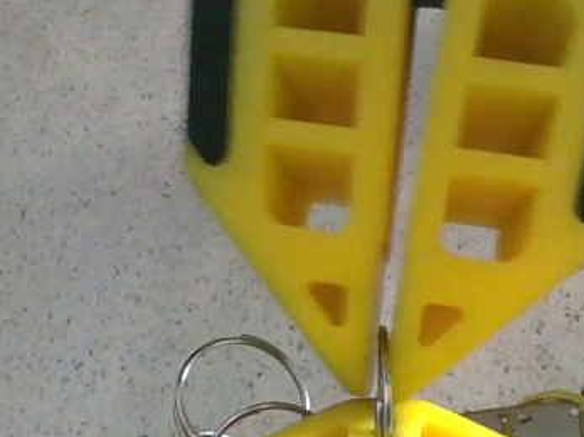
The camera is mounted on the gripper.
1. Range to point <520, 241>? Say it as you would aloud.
Eight centimetres
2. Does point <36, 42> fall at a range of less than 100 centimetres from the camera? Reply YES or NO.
YES
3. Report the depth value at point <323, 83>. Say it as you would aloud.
Eight centimetres
